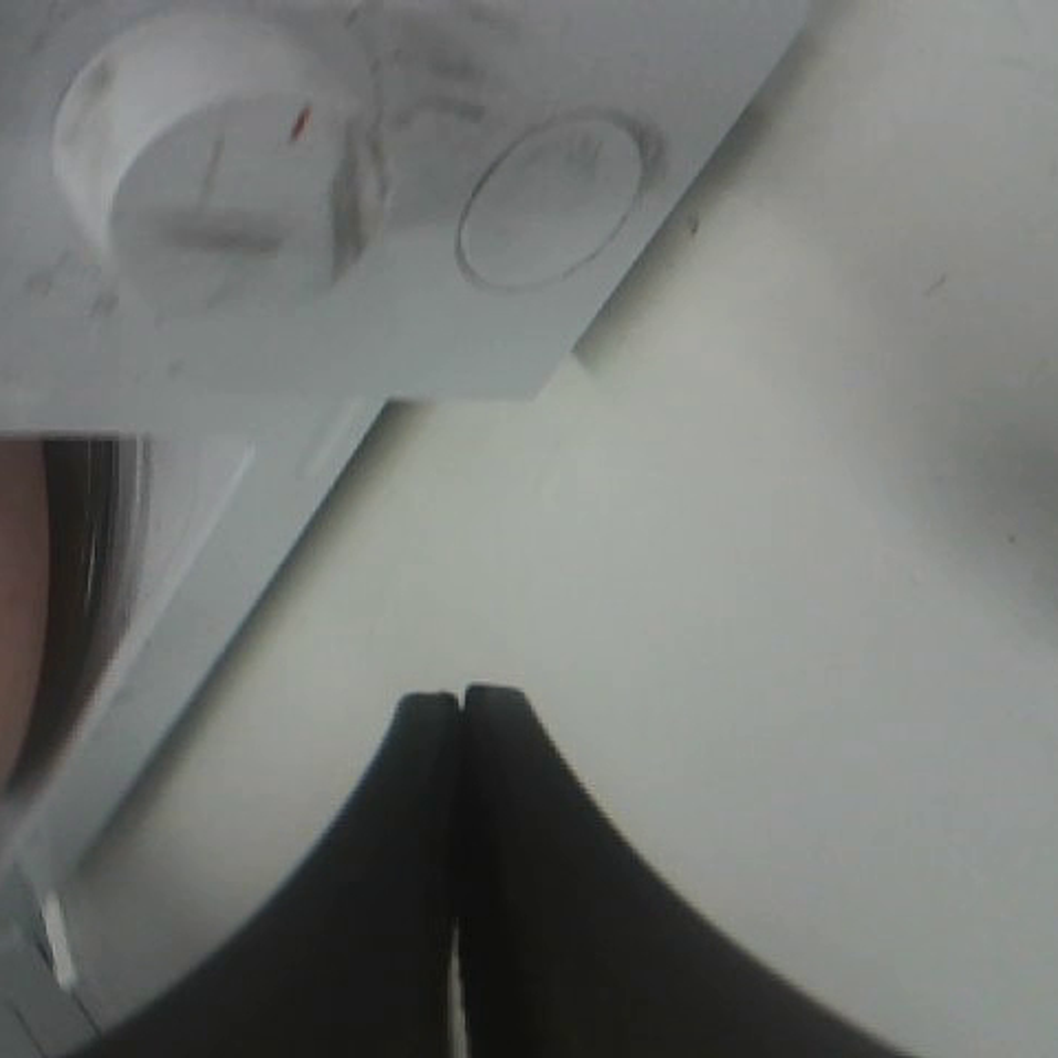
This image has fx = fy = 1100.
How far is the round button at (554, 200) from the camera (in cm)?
17.2
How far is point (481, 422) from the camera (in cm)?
26.0
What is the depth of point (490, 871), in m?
0.09
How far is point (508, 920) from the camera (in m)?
0.08
